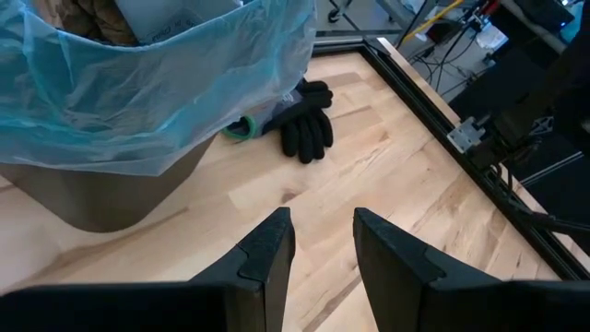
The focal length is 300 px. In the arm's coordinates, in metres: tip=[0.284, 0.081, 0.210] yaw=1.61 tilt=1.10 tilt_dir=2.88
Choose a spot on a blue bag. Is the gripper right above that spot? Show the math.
Blue bag: at (112, 109)
Going straight down, the gripper lands at: (186, 326)
Gap right in the image ~ -0.084 m
Gap up in the image ~ 0.040 m
Image right, in the arm's axes = (cos(yaw), sin(yaw)) = (cos(1.61), sin(1.61)) = (-0.039, 0.999)
Image up, in the arm's axes = (-sin(yaw), cos(yaw)) = (-0.999, -0.039)
Move = gap right * image right + gap up * image up = -0.084 * (-0.039, 0.999) + 0.040 * (-0.999, -0.039) = (-0.037, -0.085) m
Target = tip + move = (0.284, 0.081) + (-0.037, -0.085) = (0.247, -0.004) m
Length of the move = sqrt((-0.037)**2 + (-0.085)**2) = 0.093 m
Lined up (within 0.02 m)? 0.093 >= 0.02, so no
